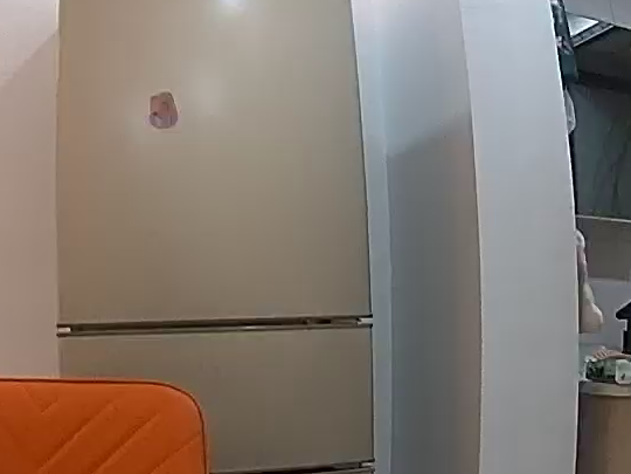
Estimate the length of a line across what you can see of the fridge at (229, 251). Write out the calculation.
Physical span ≈ 51.0 cm
Edges: (59, 254), (367, 249)
Apparent span = sqrt((367 - 59)^2 + (254 - 249)^2) = 308 px
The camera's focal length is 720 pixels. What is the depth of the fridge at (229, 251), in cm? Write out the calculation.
Distance from the camera = focal length * physical span / apparent span = 720 * 51.0 / 308 = 119.2 cm
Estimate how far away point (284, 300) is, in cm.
117.0
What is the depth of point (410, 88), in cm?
156.2
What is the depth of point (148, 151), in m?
1.136
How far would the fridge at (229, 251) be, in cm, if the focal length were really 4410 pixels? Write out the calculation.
Distance from the camera = focal length * physical span / apparent span = 4410 * 51.0 / 308 = 730.2 cm
